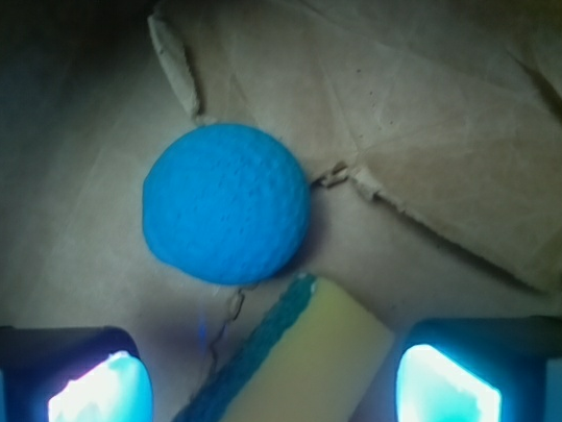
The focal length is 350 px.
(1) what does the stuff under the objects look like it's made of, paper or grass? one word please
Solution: paper
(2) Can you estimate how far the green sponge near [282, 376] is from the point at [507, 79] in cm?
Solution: Around 11.6 centimeters
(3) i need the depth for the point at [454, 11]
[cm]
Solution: Around 11.0 centimeters
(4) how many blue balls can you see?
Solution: there's just one blue ball.
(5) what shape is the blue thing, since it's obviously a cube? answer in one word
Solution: round
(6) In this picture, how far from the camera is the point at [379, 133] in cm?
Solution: Around 11.2 centimeters
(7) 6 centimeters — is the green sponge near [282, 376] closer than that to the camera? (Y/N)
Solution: N
